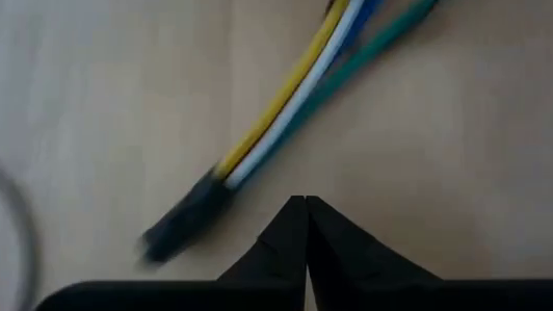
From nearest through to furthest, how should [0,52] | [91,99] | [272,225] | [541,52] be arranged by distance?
1. [272,225]
2. [541,52]
3. [91,99]
4. [0,52]

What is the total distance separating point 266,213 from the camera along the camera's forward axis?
0.420ft

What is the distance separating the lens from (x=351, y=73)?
12.8 centimetres

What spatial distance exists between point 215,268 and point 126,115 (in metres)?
0.09

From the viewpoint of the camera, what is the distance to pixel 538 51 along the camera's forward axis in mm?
108

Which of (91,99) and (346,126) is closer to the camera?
(346,126)

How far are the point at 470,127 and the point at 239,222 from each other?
88 mm

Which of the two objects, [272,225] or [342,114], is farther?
[342,114]

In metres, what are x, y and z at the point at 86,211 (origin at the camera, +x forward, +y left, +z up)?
(0.160, 0.090, -0.027)

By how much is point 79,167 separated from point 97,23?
3.23 inches

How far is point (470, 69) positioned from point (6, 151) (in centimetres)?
23.4

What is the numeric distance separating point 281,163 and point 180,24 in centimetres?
9.0

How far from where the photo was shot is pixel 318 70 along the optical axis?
111mm

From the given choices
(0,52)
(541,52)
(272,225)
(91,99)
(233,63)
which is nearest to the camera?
(272,225)

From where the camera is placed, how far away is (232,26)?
153mm

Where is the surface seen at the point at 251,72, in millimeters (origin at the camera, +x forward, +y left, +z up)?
(145, 11, 36)

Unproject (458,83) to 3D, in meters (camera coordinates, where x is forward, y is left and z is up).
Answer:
(0.114, -0.063, 0.025)

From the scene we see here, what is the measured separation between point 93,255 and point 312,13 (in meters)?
0.14

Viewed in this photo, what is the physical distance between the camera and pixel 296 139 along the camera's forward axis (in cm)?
13.0

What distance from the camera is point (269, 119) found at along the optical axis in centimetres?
11.6

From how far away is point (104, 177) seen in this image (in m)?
0.16

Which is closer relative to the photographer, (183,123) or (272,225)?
(272,225)

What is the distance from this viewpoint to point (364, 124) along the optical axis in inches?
4.81
